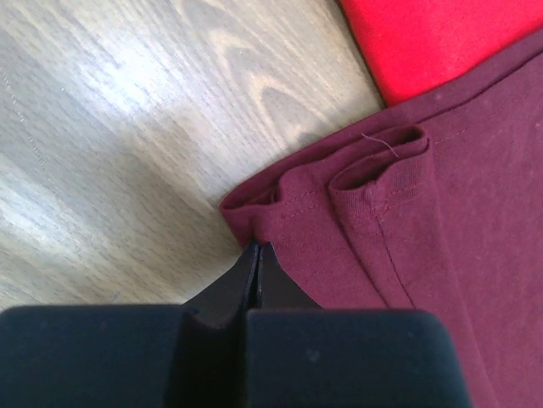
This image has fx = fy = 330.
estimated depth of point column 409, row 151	6 inches
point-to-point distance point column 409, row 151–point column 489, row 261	4 inches
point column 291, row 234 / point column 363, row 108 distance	3 inches
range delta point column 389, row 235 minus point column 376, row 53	1 inch
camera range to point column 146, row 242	5 inches
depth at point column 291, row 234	6 inches
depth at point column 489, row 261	8 inches
